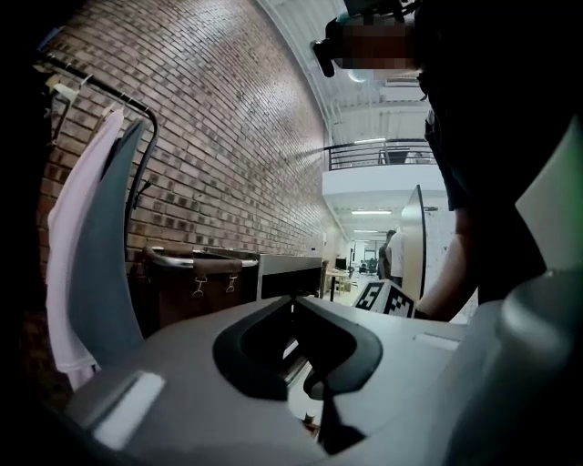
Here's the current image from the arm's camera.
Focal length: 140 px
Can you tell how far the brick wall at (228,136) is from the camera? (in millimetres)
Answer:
831mm
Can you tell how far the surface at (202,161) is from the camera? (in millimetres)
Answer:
692mm
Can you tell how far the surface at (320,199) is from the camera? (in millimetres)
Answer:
3008mm
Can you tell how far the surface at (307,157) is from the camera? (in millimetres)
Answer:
2280mm
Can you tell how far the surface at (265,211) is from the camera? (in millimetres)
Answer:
1272mm
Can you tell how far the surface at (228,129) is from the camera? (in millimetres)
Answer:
821mm
